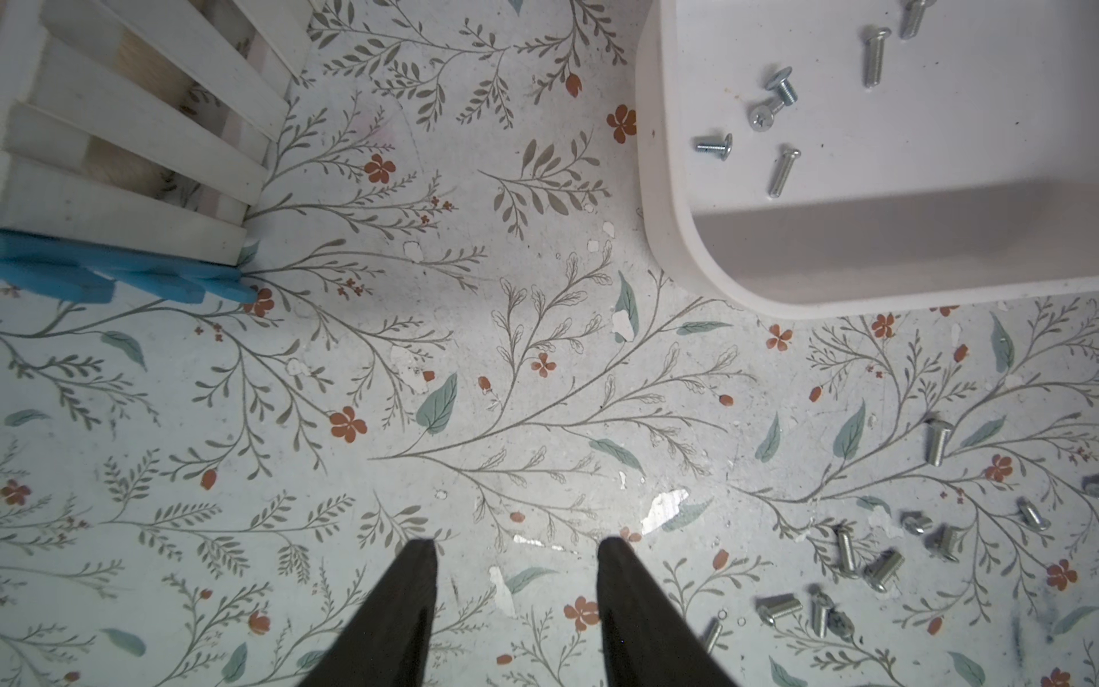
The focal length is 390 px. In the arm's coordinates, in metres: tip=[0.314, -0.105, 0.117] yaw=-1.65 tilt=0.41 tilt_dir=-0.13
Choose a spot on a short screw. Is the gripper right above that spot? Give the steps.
Short screw: at (876, 44)
Spot straight below the gripper: (522, 427)
Gap right in the image ≈ 0.173 m
Gap up in the image ≈ 0.180 m
Image right, in the arm's axes = (cos(yaw), sin(yaw)) = (cos(-1.65), sin(-1.65)) = (-0.079, -0.997)
Image up, in the arm's axes = (-sin(yaw), cos(yaw)) = (0.997, -0.079)
Move = gap right × image right + gap up × image up = 0.173 × (-0.079, -0.997) + 0.180 × (0.997, -0.079) = (0.166, -0.187) m
Goal = tip + move = (0.314, -0.105) + (0.166, -0.187) = (0.480, -0.292) m
Distance to move = √(0.166² + (-0.187)²) = 0.250 m
Lined up (within 0.02 m)? 0.250 ≥ 0.02, so no
